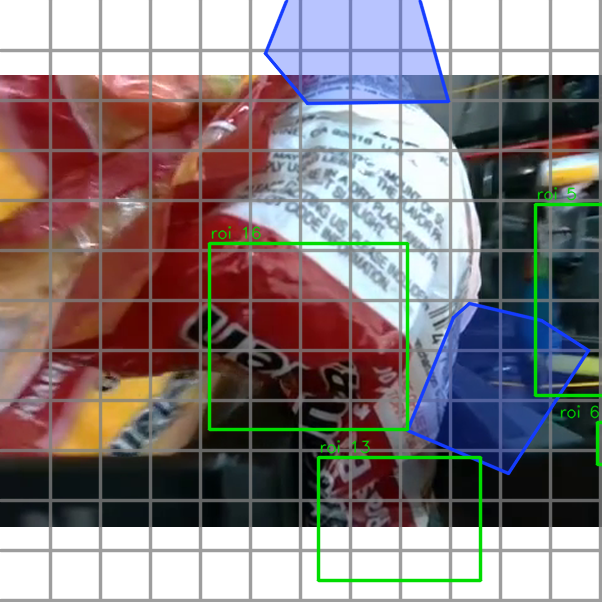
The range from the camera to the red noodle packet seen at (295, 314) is 7 cm.
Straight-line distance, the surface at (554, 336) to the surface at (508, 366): 25 cm.
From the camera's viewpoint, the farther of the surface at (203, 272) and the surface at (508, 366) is the surface at (508, 366).
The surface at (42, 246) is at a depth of 14 cm.
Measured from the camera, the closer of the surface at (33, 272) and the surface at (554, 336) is the surface at (33, 272).
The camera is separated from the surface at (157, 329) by 7 cm.
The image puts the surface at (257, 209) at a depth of 7 cm.
